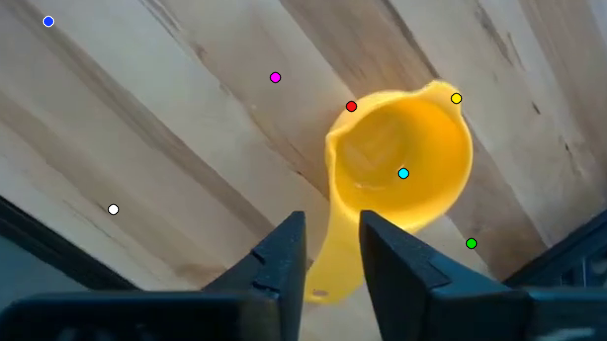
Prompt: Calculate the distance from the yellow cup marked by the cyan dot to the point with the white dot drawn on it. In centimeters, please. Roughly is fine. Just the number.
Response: 17

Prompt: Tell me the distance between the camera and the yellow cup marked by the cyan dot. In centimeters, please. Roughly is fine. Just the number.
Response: 19

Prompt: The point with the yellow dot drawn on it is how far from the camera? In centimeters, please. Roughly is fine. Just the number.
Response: 14

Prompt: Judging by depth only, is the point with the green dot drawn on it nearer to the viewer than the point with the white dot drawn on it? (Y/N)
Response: N.

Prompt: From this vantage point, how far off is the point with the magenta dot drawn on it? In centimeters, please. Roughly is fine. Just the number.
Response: 17

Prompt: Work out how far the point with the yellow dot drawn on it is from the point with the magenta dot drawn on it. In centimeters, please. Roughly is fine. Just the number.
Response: 9

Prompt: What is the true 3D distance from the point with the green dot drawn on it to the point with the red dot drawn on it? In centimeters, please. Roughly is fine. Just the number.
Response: 14

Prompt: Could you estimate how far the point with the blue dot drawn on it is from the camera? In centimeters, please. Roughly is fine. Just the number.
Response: 15

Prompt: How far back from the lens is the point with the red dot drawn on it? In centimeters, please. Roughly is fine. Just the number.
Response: 18

